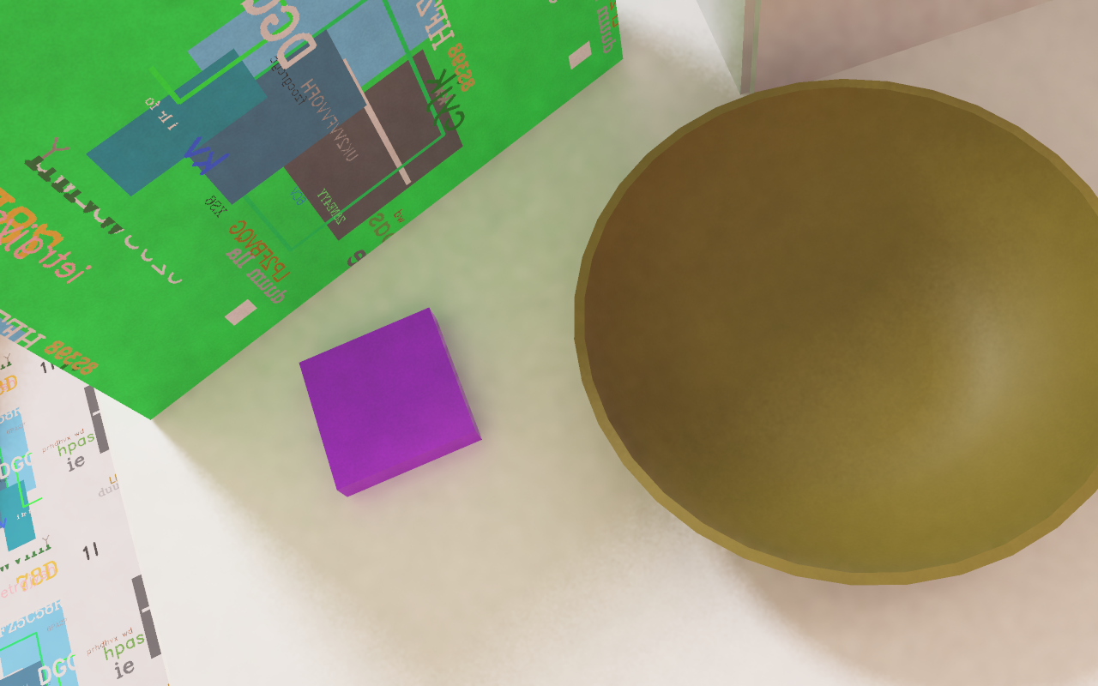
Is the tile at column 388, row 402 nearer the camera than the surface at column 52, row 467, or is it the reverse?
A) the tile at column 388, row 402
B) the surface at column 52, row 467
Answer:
A)
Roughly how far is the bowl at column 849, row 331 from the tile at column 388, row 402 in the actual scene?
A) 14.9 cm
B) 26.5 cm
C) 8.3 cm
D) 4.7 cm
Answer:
A)
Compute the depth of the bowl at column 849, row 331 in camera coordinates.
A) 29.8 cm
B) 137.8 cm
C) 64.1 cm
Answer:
A)
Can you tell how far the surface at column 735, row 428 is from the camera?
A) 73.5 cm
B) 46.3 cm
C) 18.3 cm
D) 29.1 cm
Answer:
D)
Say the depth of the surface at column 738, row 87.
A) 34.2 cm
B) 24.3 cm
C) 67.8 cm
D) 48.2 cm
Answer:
A)
